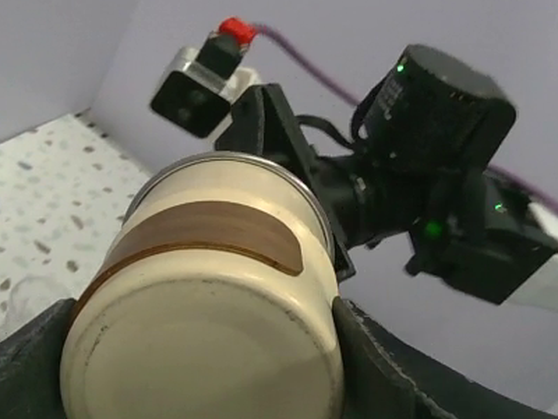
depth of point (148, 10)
roughly 33.3 inches
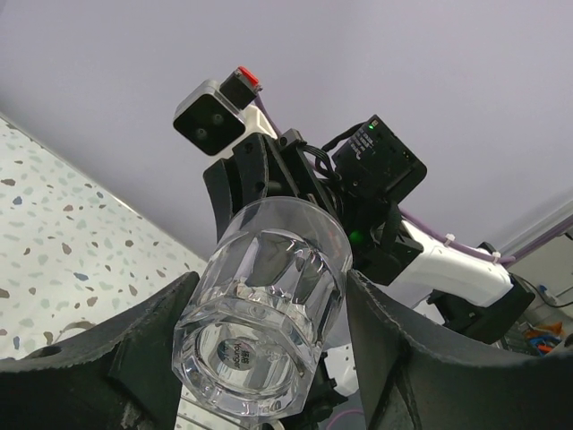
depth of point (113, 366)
roughly 2.9 inches
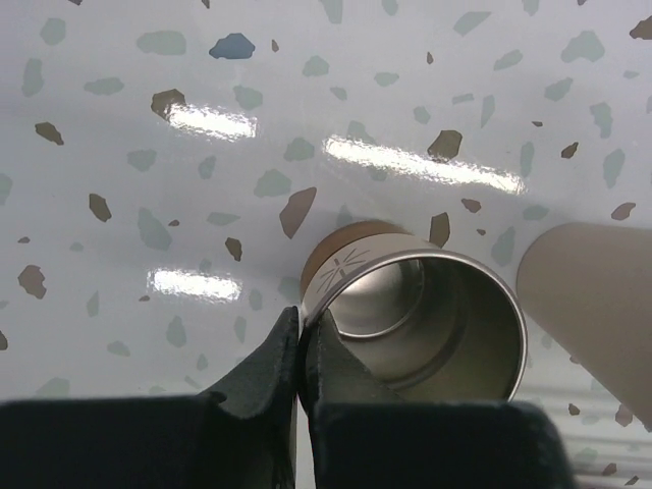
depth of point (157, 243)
roughly 7.6 inches
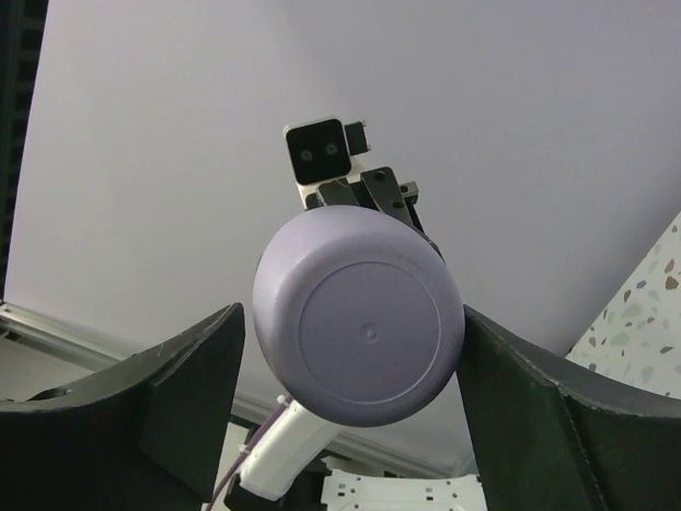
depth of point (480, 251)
roughly 26.7 inches
